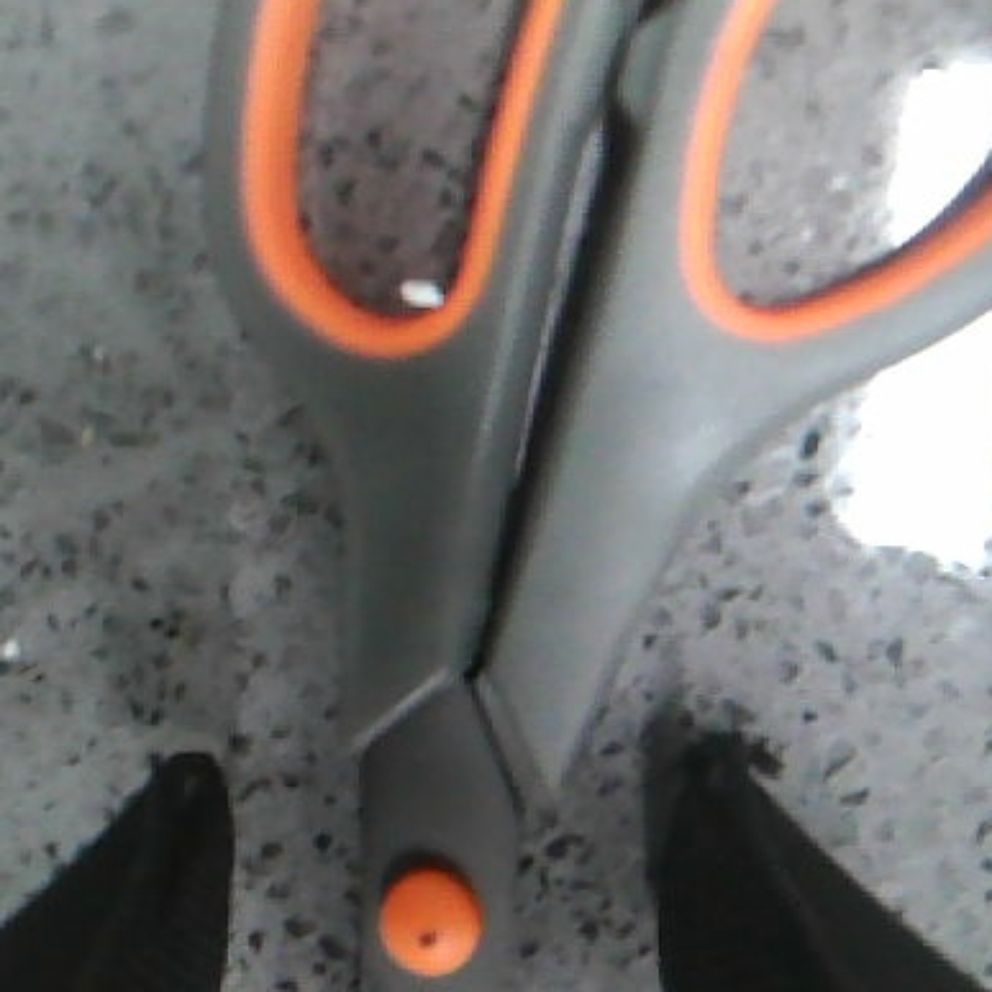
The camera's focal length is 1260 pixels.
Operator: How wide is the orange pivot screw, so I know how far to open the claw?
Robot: Approx. 0.4 inches
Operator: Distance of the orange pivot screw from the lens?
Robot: Approx. 4.9 inches
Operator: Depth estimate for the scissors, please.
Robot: Approx. 4.6 inches
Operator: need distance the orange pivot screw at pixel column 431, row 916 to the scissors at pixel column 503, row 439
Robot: Approx. 1.9 inches
